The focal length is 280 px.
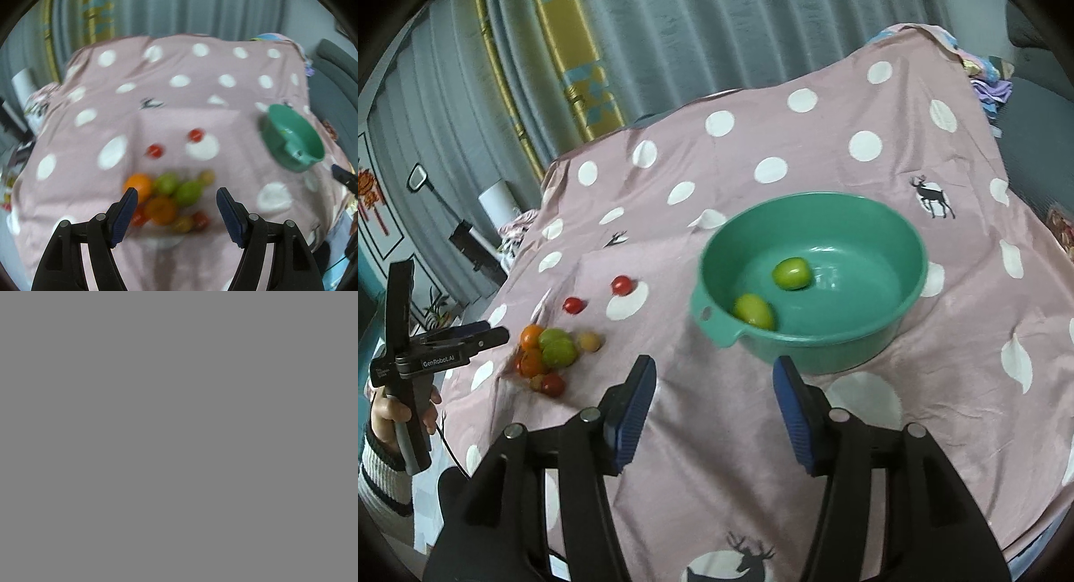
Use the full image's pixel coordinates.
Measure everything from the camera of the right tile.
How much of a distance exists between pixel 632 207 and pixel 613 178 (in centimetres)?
11.8

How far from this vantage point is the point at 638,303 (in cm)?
36.0

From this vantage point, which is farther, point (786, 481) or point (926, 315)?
point (926, 315)

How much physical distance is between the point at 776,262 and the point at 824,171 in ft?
0.876

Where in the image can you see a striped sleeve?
(386, 483)

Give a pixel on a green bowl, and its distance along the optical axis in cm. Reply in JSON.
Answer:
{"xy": [885, 322], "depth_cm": 14.4}

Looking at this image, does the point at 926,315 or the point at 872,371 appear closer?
the point at 872,371

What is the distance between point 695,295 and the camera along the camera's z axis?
222 millimetres

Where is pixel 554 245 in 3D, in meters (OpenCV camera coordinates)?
(-0.429, -0.124, 0.625)

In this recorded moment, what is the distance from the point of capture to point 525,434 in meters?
0.061

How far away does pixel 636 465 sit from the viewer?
0.593 feet

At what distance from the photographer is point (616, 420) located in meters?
0.072

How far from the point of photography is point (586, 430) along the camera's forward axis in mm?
66

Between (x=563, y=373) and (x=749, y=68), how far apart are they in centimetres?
110.0

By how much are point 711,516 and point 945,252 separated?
1.272ft

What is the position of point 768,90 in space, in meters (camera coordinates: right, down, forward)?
(0.119, -0.470, 0.507)

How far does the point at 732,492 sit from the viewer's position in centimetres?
14.9

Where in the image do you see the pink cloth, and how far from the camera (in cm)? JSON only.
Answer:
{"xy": [806, 135], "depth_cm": 48.0}

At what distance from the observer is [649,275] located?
1.292ft

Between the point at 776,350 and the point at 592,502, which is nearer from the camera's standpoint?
the point at 592,502
